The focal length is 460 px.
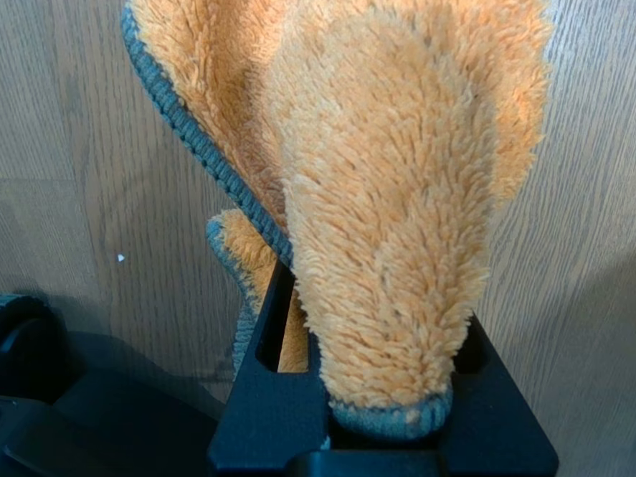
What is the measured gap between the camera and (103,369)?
539 millimetres

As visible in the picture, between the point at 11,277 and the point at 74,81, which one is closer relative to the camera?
the point at 74,81

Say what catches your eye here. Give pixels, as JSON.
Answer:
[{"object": "cloth", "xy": [388, 201]}]

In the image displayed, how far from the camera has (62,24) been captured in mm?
383

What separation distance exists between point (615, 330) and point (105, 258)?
544 mm

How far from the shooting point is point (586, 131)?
39.6cm

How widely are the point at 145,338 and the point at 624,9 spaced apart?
21.38 inches

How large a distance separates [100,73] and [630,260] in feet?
1.72

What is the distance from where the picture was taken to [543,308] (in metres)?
0.48

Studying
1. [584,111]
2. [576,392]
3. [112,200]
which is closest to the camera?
[584,111]

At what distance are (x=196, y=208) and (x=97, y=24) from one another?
17.2cm

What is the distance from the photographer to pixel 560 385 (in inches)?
20.62

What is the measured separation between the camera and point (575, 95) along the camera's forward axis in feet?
1.26

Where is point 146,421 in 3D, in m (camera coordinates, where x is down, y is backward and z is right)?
(0.182, -0.457, -0.171)

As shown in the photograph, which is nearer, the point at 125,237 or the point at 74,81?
the point at 74,81

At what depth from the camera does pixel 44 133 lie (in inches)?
16.74

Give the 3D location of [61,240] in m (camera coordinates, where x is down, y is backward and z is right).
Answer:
(0.002, -0.472, -0.263)

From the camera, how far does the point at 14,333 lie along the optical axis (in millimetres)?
444
